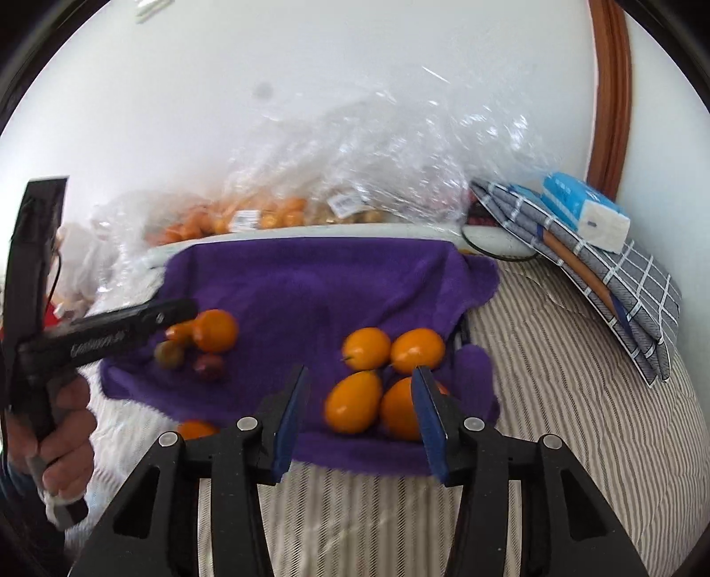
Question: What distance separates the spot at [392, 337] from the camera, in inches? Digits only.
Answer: 8.7

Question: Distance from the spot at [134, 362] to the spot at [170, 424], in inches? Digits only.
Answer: 3.5

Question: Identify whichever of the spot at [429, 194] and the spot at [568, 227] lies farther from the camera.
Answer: spot at [429, 194]

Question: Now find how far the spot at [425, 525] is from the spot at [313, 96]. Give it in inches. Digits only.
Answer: 19.6

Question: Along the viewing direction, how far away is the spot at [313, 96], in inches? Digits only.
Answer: 12.8

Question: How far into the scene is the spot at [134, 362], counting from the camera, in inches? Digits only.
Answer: 8.2

